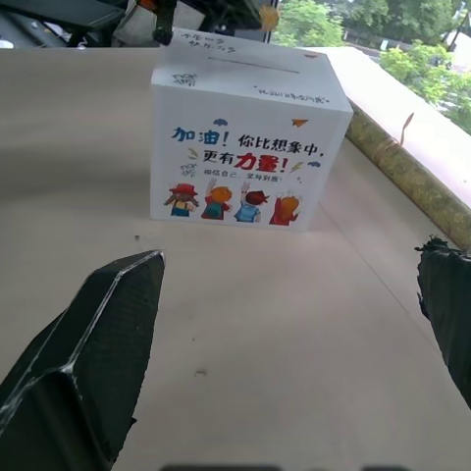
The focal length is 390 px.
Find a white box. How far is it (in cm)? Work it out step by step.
Position in the image: (253, 115)
Edge pixels: (153, 122), (342, 138)
Size in pixels = √((342 - 153)² + (138 - 122)²) = 190 px
Physical size ≈ 16.9 cm
Depth = focal length × physical size / size in pixels = 390 × 16.9 / 190 = 34.7 cm
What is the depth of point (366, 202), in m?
0.471
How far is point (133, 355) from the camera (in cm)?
8.0
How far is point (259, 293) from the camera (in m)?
0.347
